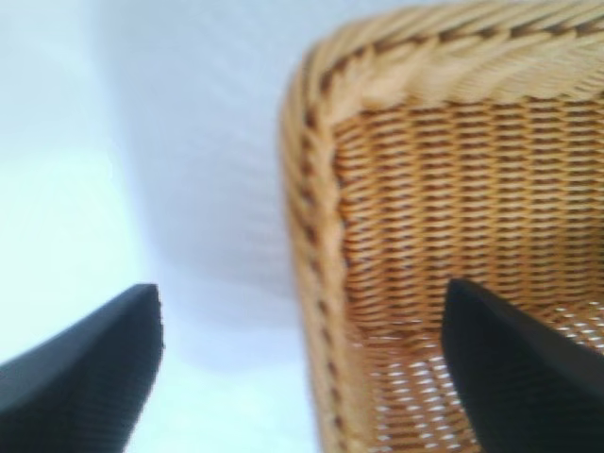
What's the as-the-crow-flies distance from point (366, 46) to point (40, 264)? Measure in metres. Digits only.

0.181

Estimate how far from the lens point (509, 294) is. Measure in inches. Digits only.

10.6

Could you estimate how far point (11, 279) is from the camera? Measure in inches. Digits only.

9.1

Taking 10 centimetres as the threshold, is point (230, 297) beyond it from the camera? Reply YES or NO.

YES

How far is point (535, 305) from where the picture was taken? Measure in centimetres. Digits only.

27.2

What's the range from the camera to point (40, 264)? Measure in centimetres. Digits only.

23.1

